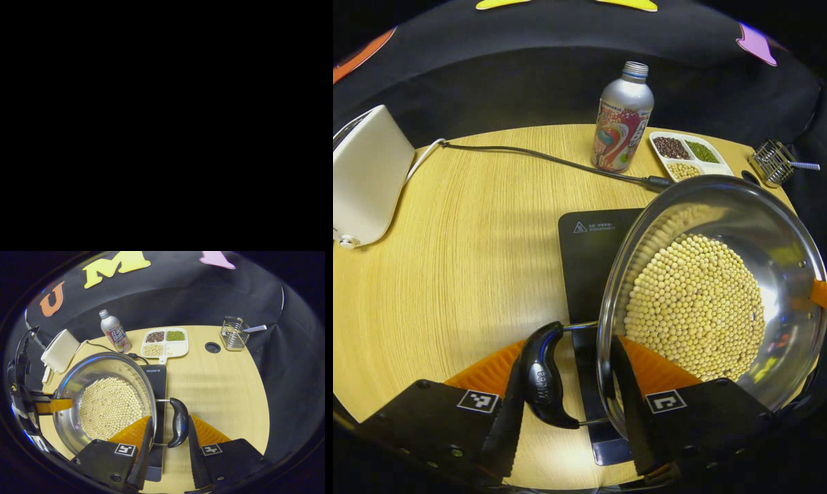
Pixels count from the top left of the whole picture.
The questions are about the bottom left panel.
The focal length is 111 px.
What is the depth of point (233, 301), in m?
0.332
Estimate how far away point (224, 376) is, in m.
0.274
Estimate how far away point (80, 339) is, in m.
0.549
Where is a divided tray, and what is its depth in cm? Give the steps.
Location: (164, 343)
Endpoints: (140, 348), (188, 343)
Apparent size = sqrt((188 - 140)^2 + (348 - 343)^2) = 48 px
True size ≈ 16.1 cm
Distance from the camera = focal length * true size / apparent size = 111 * 16.1 / 48 = 37.2 cm
